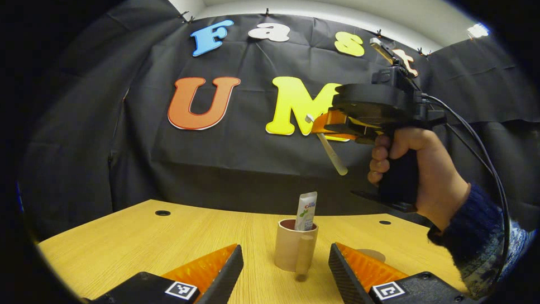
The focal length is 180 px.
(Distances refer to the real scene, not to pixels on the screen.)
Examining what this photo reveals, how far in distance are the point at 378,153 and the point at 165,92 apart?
81.7 centimetres

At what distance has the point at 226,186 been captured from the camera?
2.065ft

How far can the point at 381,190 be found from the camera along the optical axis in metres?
0.18

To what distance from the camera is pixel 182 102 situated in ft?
2.17

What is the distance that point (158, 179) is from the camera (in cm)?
60.6

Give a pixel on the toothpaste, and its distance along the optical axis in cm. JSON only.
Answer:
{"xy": [306, 210], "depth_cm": 25.3}

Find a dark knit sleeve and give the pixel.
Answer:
[484, 237]

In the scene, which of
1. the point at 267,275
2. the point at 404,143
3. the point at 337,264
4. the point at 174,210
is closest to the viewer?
the point at 337,264

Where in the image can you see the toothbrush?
(330, 151)

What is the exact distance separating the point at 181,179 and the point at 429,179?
2.319 ft

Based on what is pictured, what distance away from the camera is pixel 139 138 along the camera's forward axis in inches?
22.98

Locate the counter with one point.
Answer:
(118, 248)

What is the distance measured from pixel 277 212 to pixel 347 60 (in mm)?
860

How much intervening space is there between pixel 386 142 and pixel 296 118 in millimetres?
506

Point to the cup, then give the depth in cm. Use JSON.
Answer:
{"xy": [291, 246], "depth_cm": 24.6}

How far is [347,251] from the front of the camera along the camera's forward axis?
111 mm

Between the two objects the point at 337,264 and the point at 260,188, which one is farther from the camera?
the point at 260,188

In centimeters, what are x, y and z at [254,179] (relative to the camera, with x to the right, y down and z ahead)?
(-5.5, 11.2, 63.4)

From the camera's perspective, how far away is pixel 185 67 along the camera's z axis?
27.28 inches

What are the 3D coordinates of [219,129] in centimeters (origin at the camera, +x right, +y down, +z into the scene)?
(-18.9, -9.9, 65.2)

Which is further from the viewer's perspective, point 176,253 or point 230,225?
point 230,225

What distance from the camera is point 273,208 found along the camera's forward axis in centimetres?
64.2

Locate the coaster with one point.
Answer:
(372,255)
